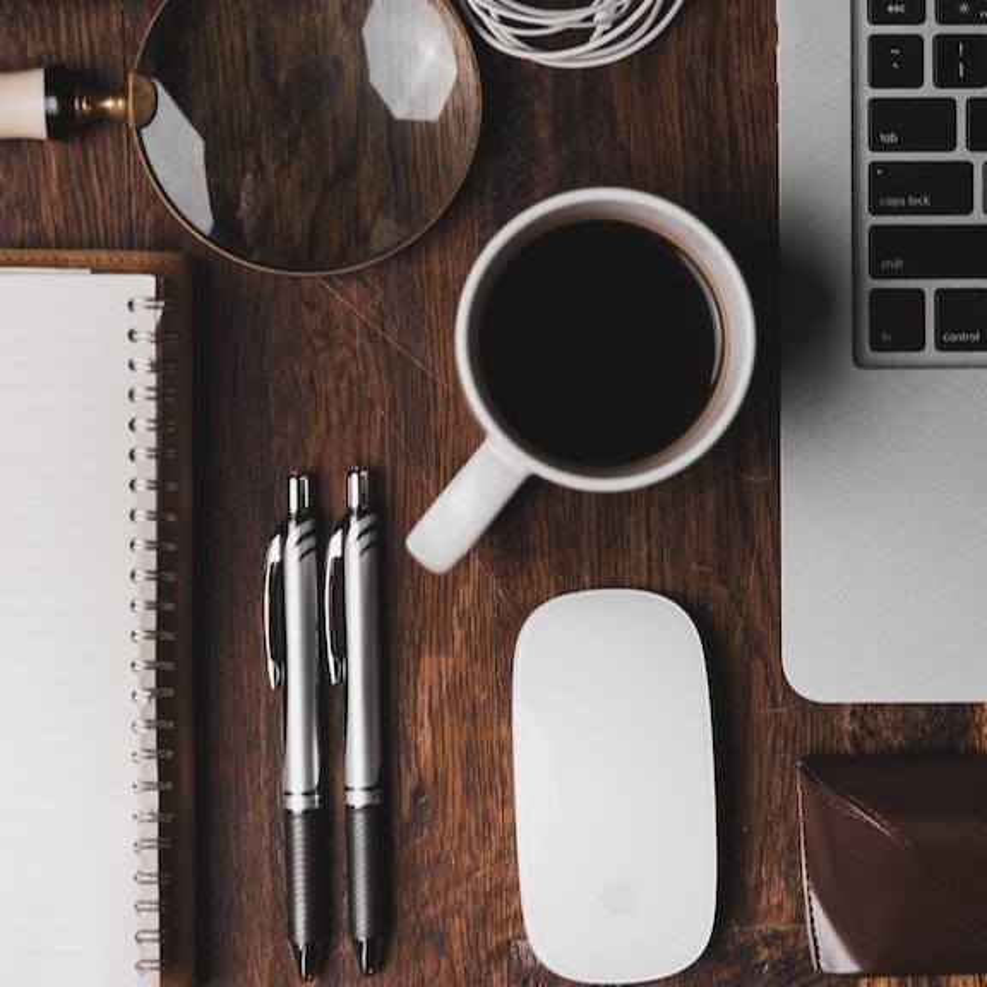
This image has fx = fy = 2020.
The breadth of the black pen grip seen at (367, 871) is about 11 mm.
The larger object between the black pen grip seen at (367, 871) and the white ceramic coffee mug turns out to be the white ceramic coffee mug.
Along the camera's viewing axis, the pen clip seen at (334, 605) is 579 mm out.
